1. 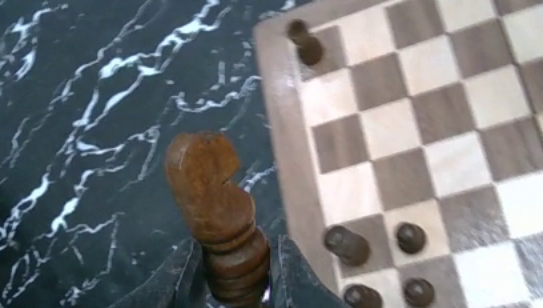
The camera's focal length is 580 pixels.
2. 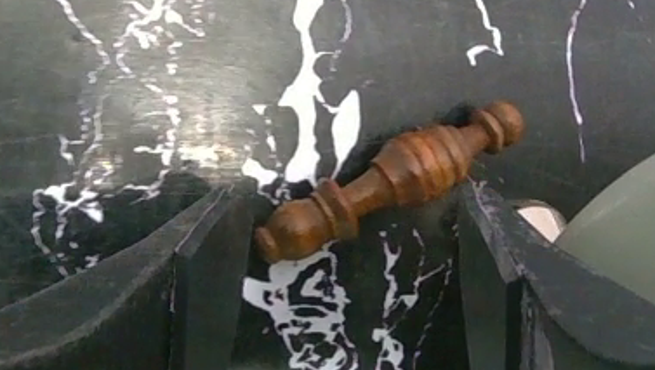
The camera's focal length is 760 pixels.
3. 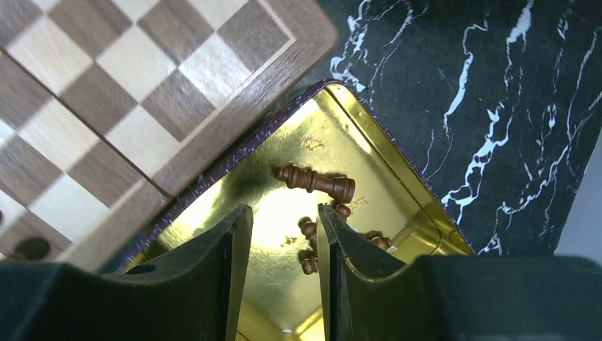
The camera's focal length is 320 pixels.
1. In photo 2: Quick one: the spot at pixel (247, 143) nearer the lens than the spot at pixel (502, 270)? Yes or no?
no
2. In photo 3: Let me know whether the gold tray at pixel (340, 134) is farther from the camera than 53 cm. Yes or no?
no
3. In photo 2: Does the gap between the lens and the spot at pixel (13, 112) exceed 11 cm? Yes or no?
yes
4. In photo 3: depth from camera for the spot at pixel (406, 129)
24.1 cm
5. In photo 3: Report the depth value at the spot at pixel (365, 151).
23.2 cm
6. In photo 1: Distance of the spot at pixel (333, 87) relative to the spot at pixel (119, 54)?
18.9 cm
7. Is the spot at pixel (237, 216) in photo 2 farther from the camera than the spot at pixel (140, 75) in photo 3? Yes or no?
no
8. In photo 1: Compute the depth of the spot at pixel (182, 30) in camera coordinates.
43.6 cm
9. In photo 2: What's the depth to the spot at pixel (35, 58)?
15.1 cm
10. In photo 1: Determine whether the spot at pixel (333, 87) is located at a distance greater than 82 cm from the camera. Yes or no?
no
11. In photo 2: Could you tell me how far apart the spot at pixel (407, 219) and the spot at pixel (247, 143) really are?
4.4 cm
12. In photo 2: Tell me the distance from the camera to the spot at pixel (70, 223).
15.6 cm
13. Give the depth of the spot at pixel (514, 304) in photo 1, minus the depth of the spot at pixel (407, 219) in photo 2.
9.6 cm
